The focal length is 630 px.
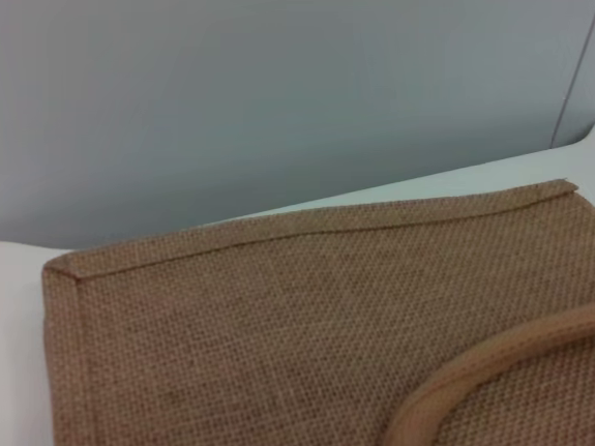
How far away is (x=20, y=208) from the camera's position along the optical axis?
326mm

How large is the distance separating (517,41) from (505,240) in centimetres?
14.3

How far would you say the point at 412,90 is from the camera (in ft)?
1.234

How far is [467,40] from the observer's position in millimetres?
368

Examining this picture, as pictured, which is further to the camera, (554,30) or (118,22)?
(554,30)

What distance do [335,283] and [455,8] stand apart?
0.179 m

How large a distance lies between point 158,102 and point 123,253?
0.089 m

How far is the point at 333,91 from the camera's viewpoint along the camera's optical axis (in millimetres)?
355

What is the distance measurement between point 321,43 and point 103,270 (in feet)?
0.538

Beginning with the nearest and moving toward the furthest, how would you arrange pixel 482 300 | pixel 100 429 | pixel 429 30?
pixel 100 429, pixel 482 300, pixel 429 30

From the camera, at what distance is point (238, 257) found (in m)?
0.279

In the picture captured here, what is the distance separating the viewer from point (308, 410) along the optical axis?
22.6 cm

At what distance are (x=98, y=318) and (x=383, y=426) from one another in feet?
0.384

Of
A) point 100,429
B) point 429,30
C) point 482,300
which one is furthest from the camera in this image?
point 429,30

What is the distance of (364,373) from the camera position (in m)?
0.239

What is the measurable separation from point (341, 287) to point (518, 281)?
0.261ft

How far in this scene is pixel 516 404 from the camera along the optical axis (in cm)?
23.9

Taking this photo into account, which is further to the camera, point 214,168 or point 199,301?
point 214,168

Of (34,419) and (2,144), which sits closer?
(34,419)

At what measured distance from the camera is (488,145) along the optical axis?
0.429 meters

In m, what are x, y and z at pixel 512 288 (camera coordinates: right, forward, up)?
(0.094, 0.280, -0.028)

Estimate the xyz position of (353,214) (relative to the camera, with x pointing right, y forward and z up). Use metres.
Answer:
(0.027, 0.302, 0.004)

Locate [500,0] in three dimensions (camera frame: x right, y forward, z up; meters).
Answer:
(0.114, 0.360, 0.125)
